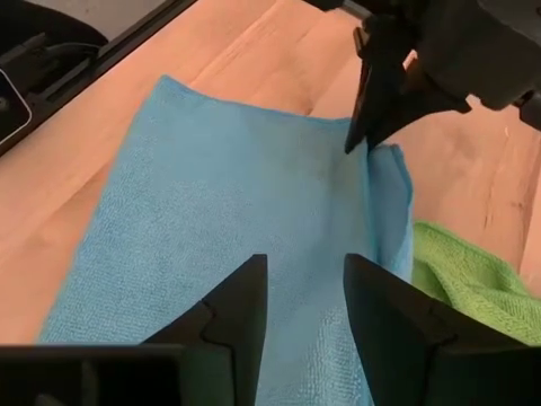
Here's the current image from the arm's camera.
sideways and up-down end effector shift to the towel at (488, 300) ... 112 mm to the right, then 69 mm down
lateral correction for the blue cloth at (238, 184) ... left
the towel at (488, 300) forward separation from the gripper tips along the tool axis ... 81 mm
